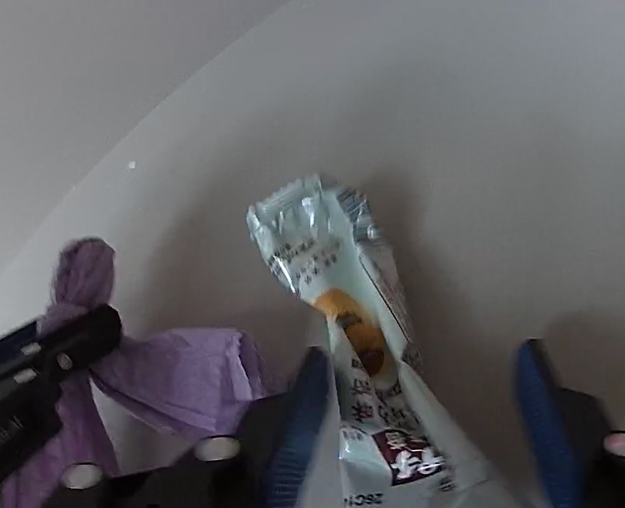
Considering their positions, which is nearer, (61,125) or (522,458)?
(522,458)

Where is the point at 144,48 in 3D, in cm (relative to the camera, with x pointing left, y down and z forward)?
(14.5, -16.1, 34.6)

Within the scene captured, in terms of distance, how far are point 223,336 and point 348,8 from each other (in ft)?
0.930

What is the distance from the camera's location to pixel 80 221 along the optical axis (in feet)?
1.017

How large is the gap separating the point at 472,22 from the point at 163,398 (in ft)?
0.814

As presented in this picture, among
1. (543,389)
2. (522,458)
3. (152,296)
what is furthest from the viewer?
(152,296)

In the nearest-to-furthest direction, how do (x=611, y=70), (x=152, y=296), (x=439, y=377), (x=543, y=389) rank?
(x=543, y=389)
(x=439, y=377)
(x=611, y=70)
(x=152, y=296)

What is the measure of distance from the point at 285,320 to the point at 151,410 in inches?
2.32

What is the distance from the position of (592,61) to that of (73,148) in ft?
1.189

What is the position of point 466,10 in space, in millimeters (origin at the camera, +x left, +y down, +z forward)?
(-89, -152, 256)

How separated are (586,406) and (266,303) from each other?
0.126 meters

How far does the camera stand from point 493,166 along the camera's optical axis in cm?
17.0

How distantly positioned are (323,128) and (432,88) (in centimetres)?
5.8

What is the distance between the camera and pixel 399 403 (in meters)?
0.109

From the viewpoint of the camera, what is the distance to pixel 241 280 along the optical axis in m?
0.195

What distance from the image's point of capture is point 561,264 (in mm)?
133

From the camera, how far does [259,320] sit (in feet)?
0.583

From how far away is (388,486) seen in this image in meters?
0.098

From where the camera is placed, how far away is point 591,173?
0.146 meters

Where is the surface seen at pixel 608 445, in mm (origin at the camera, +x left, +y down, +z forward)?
(-49, 34, 65)

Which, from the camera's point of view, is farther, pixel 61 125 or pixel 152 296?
pixel 61 125

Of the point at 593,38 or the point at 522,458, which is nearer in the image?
the point at 522,458

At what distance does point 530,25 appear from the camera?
217mm
